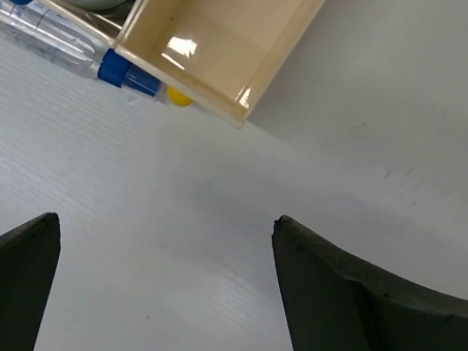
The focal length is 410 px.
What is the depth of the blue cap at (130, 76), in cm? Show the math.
True size ≈ 3.9 cm
Endpoints: (101, 62), (158, 90)
Size in pixels = sqrt((158 - 101)^2 + (90 - 62)^2) = 64 px
Depth = focal length * true size / size in pixels = 410 * 3.9 / 64 = 25.0 cm
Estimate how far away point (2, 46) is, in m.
0.276
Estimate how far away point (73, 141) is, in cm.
28.7
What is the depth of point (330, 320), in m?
0.091
